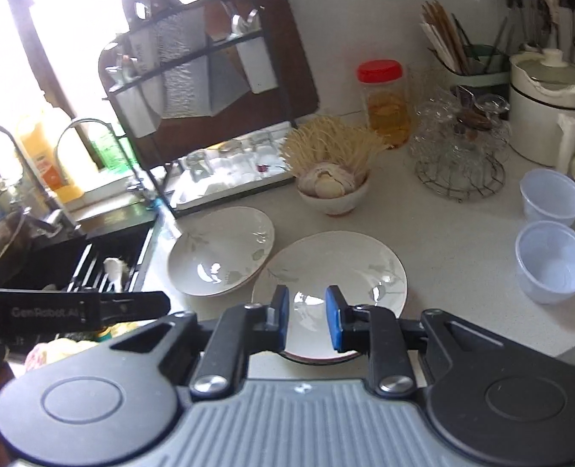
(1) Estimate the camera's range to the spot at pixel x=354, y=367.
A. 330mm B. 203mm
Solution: A
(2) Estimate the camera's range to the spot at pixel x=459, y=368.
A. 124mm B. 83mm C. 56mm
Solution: C
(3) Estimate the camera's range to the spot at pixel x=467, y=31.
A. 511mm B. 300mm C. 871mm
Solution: A
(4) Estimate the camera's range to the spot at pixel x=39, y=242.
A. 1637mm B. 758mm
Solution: B
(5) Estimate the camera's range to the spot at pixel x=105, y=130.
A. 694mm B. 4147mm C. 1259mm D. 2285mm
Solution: A
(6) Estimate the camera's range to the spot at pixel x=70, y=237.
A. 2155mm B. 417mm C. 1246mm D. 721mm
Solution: D
